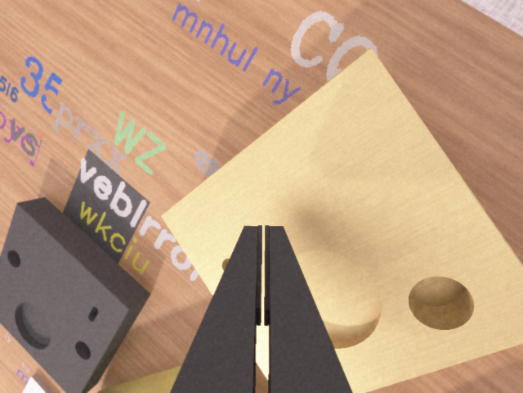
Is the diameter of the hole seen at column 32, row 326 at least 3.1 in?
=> no
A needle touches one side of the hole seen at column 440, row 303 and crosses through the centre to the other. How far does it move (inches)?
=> 0.9
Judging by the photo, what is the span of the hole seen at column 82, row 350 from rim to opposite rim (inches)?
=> 0.6
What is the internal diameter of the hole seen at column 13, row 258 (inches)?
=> 0.6
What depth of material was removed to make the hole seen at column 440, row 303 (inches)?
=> 0.7
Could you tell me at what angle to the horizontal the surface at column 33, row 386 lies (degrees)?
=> 1
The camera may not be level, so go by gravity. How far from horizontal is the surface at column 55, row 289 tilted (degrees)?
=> 0
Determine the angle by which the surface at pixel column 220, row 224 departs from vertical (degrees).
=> 90
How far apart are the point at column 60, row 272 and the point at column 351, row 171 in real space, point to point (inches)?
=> 8.1
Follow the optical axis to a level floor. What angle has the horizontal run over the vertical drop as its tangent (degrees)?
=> 24
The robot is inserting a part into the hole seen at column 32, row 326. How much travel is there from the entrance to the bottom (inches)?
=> 0.2
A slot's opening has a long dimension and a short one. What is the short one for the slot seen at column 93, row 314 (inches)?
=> 0.2
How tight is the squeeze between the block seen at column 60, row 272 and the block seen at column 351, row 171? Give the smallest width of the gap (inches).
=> 2.8
